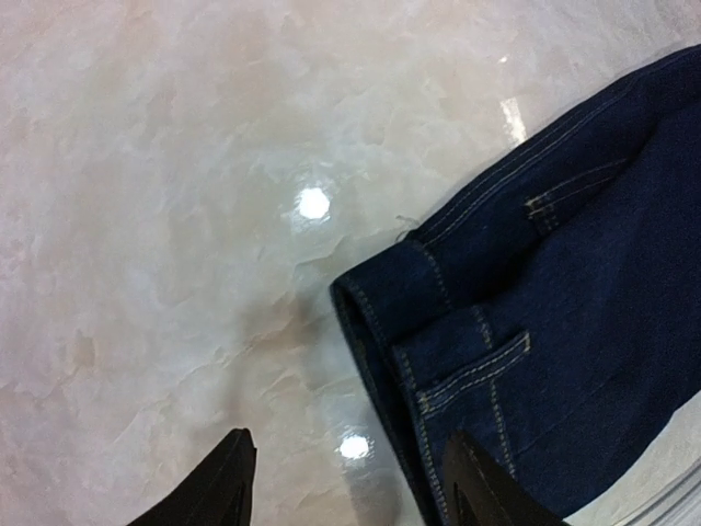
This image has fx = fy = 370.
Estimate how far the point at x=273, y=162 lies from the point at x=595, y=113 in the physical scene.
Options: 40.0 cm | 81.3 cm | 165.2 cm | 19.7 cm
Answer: 19.7 cm
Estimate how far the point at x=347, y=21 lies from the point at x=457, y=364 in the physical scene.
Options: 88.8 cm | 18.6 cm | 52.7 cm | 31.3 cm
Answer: 18.6 cm
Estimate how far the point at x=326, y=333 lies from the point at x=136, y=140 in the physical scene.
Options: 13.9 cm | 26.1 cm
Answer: 13.9 cm
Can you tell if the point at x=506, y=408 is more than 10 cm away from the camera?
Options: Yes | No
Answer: Yes
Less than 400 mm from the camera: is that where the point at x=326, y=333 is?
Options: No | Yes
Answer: Yes
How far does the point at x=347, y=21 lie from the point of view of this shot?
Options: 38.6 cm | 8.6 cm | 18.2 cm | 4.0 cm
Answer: 18.2 cm
